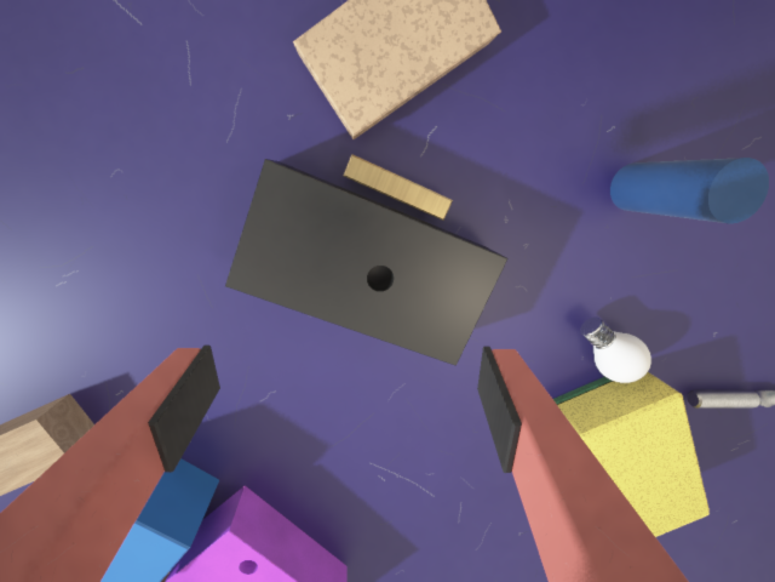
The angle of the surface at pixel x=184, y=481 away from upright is 0 deg.
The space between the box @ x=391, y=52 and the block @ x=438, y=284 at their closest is 0.025 meters.
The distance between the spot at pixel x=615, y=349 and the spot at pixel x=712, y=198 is 0.097 meters.
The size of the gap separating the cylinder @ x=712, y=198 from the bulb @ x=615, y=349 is 0.062 meters.
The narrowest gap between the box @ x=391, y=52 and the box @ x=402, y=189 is 0.008 meters.
